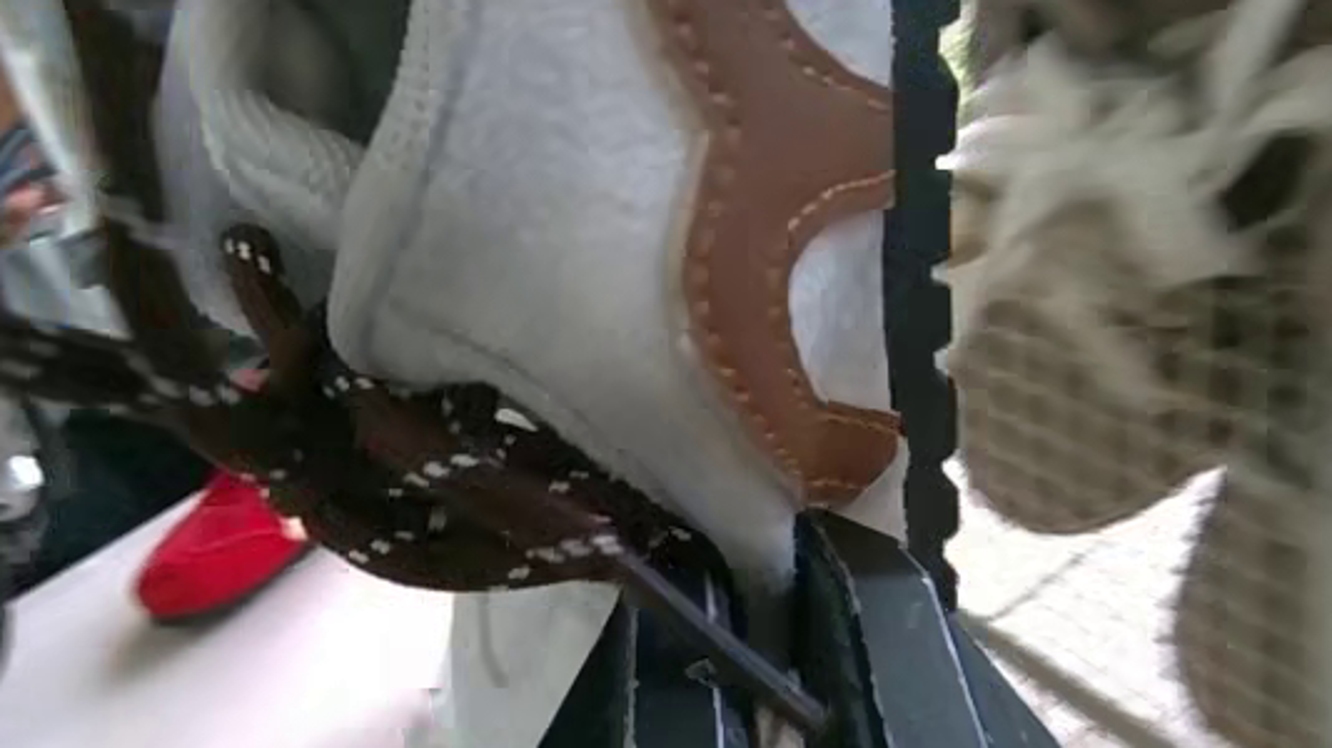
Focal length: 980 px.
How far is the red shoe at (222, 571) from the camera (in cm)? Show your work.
True span ≈ 5.2 cm
Opposite edges: (177, 526), (248, 597)
Span in pixels = √((248 − 177)² + (597 − 526)²) = 100 px
Depth = focal length × true span ÷ span in pixels = 980 × 5.2 ÷ 100 = 51.0 cm
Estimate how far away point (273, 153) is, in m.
0.075
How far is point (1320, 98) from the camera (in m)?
0.135
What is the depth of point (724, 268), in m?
0.075
